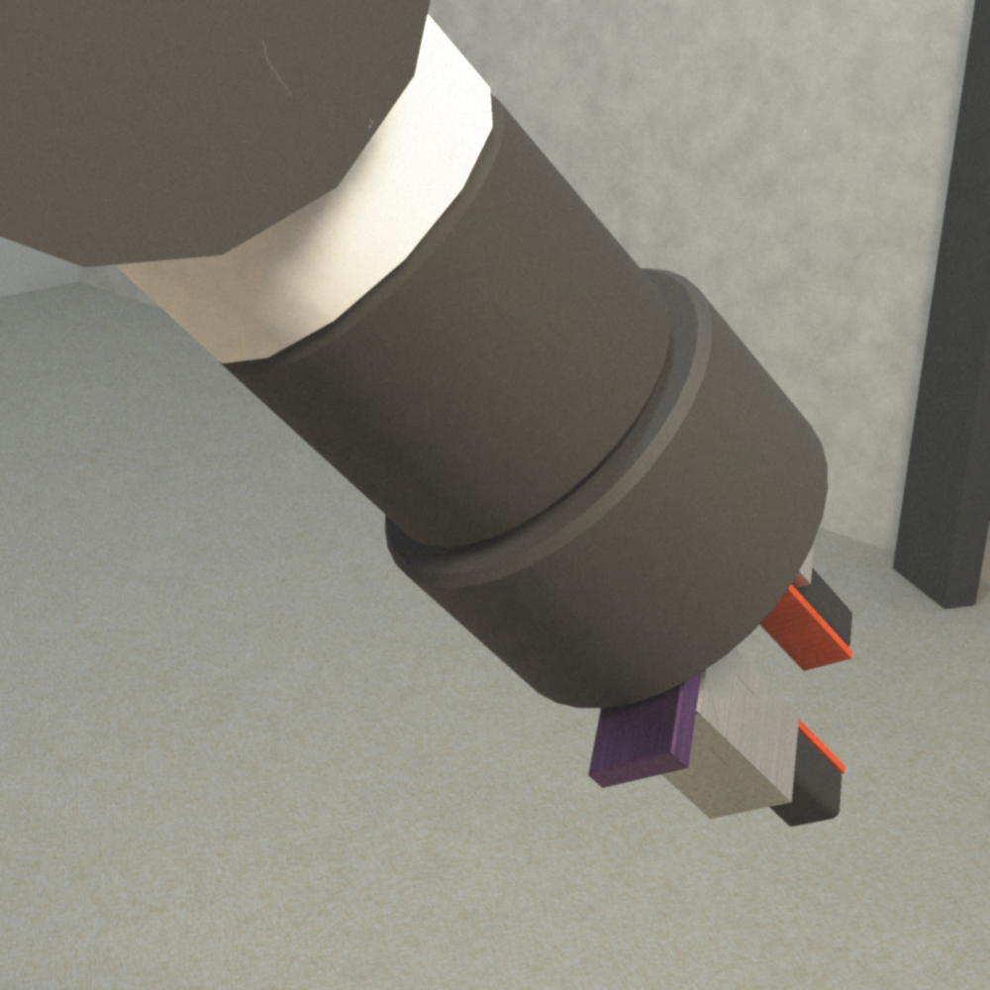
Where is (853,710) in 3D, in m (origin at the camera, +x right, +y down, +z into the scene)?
(0.502, 0.301, 2.189)

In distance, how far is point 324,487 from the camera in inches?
113.33

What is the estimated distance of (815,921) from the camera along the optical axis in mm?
1750

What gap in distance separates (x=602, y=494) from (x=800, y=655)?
12.2 cm

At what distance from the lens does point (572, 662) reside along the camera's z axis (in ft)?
1.013

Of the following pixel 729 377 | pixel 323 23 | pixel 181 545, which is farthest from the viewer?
pixel 181 545

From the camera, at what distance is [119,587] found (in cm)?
246.6

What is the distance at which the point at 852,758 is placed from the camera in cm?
207.0

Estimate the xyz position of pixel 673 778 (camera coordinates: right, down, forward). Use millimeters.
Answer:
(38, 60, 334)

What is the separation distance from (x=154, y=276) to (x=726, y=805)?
166 millimetres

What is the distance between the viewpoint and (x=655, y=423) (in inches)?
11.35

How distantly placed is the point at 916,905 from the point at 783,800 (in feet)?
5.129

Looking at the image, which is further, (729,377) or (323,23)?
(729,377)

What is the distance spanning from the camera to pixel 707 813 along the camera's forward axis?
0.342 m

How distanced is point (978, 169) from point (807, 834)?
1.032 meters

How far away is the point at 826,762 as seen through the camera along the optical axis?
1.168 feet

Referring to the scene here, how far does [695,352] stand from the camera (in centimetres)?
29.5

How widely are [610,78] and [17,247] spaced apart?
1832 millimetres

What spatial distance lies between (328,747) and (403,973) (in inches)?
17.99

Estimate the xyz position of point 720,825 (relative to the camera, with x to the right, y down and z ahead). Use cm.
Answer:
(27.6, 40.4, 191.8)

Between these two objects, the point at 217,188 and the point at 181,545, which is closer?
the point at 217,188

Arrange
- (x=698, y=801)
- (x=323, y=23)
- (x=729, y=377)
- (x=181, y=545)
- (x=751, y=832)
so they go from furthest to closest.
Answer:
(x=181, y=545) → (x=751, y=832) → (x=698, y=801) → (x=729, y=377) → (x=323, y=23)
